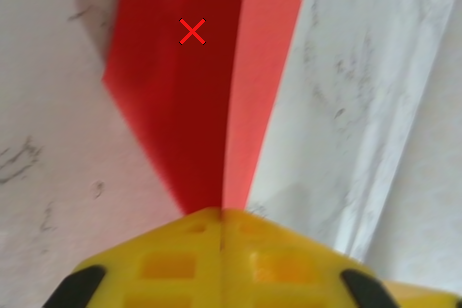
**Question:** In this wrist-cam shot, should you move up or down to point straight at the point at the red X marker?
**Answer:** Up

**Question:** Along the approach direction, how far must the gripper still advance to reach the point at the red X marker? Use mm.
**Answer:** 25mm

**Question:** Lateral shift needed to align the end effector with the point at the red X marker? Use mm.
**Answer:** Left 8mm

